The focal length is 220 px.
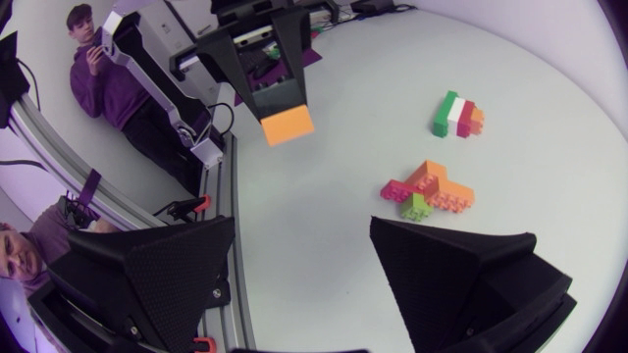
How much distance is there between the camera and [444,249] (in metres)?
0.052

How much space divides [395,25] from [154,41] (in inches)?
91.68

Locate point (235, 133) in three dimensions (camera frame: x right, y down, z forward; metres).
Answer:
(-0.202, -0.089, 0.613)

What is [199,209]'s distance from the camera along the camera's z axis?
1.291 feet

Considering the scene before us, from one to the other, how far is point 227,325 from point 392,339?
211mm

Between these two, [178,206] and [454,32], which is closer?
[178,206]

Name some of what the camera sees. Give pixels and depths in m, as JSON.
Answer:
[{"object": "orange brick", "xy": [287, 126], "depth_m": 0.143}]

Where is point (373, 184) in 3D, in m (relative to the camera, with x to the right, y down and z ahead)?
(0.102, 0.030, 0.325)

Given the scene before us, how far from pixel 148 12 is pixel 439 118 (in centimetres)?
267.5

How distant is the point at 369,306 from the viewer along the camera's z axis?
220mm

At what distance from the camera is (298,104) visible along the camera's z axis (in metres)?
0.141

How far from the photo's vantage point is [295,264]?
0.297m

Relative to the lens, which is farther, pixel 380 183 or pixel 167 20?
pixel 167 20

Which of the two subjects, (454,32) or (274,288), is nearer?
(274,288)

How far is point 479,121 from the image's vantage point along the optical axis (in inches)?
10.48

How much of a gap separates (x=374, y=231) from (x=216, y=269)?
0.262ft

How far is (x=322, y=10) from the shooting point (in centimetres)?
17.1

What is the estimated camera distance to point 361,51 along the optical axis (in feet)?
2.032
